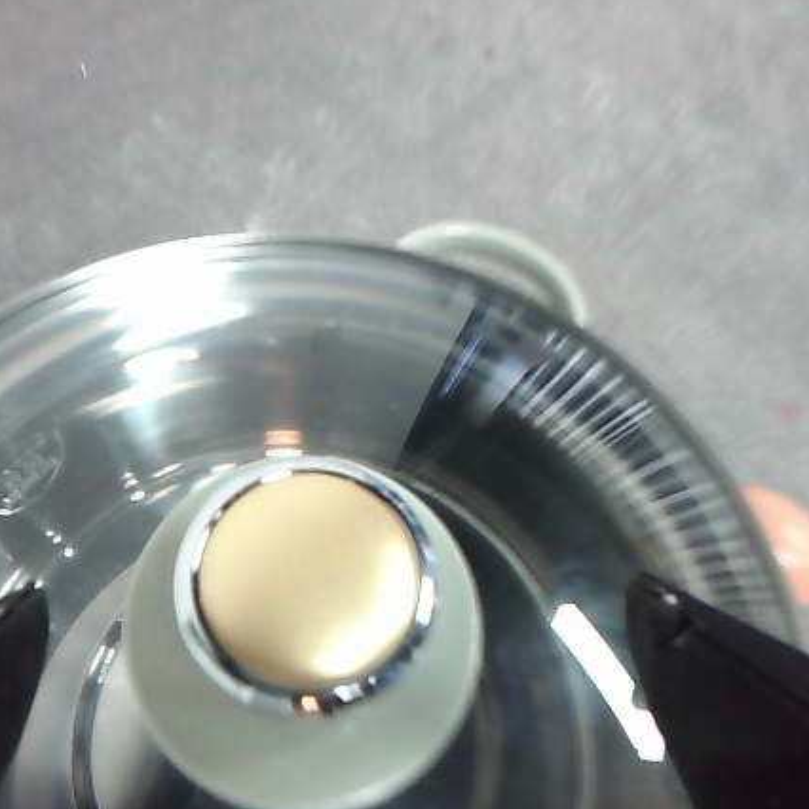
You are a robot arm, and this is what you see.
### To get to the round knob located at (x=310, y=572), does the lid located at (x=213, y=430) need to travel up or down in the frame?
down

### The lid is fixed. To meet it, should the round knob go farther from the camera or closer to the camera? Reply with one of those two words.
farther

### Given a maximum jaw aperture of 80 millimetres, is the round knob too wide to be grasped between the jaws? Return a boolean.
false

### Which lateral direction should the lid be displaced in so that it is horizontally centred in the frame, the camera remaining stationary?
right

